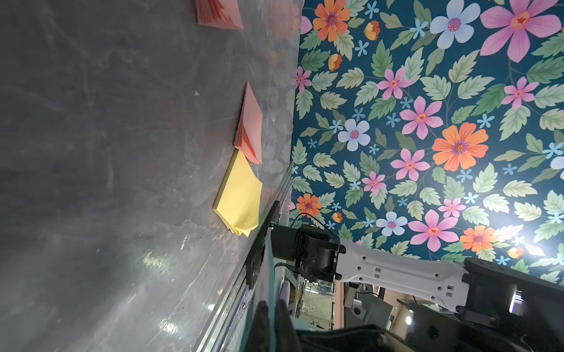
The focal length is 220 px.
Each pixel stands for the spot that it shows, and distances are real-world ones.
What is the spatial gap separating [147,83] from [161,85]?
1.1cm

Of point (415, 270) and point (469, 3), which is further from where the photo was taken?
point (469, 3)

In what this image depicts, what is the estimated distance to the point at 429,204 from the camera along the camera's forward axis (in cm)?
70.8

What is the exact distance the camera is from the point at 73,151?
0.093 m

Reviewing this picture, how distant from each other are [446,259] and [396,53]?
2.128ft

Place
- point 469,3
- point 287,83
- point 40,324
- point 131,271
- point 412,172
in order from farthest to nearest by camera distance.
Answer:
point 412,172
point 469,3
point 287,83
point 131,271
point 40,324

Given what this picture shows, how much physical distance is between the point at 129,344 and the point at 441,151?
2.494ft

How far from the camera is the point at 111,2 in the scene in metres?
0.102

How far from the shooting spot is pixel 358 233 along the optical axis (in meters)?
0.806

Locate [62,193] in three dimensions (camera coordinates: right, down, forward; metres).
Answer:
(-0.092, 0.007, 0.091)

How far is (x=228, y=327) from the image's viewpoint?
0.314 meters

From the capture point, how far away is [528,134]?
0.583m

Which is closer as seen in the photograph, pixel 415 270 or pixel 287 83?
pixel 415 270

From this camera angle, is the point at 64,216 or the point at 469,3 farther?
the point at 469,3

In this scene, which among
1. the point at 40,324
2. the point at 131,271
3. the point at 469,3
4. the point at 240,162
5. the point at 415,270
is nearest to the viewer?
the point at 40,324

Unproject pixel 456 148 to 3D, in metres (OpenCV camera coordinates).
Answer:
(0.478, -0.070, 0.631)

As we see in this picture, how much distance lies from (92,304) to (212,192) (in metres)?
0.123

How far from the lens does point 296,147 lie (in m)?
0.730

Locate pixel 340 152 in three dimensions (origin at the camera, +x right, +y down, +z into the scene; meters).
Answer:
(0.181, -0.068, 0.707)

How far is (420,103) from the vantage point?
0.608 meters

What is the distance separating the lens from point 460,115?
59.9 centimetres

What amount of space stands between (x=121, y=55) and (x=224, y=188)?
146 mm

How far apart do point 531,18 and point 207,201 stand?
73.8cm
